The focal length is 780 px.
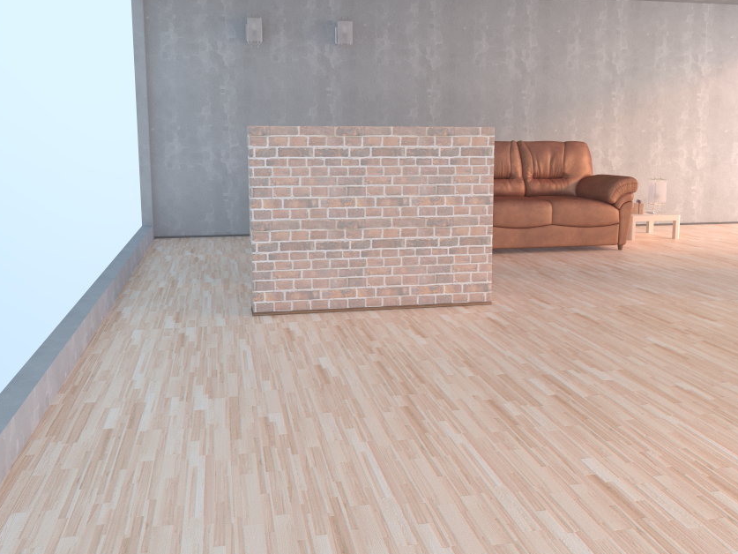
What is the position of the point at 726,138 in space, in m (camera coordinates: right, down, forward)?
(4.12, -1.60, 8.81)

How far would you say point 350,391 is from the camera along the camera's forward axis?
3124 mm

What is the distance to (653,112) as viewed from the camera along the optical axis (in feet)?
28.2

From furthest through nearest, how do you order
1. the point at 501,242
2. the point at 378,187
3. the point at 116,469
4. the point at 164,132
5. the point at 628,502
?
the point at 164,132 → the point at 501,242 → the point at 378,187 → the point at 116,469 → the point at 628,502

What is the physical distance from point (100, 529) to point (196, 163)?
6074 millimetres

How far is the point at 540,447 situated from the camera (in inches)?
100

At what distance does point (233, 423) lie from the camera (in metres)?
2.79

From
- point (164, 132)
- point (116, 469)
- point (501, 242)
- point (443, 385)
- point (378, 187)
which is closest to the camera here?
point (116, 469)

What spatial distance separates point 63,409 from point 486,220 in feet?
8.52

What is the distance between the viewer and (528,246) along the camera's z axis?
265 inches

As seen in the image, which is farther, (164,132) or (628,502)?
(164,132)

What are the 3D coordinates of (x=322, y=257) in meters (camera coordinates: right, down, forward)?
(-0.26, -0.11, 4.46)

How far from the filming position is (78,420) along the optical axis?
284 centimetres

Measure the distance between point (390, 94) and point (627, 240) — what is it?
2.80m

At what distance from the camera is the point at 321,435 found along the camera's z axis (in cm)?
267

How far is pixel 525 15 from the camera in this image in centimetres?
813

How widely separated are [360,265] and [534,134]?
14.9ft

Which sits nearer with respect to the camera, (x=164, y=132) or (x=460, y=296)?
(x=460, y=296)

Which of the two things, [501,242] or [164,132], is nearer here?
[501,242]

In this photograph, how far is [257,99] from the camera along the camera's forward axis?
25.5 ft

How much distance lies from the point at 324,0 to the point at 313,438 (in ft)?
19.9

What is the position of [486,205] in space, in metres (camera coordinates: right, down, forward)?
(0.69, -0.42, 4.59)

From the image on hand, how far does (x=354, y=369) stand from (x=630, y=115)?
6319 millimetres
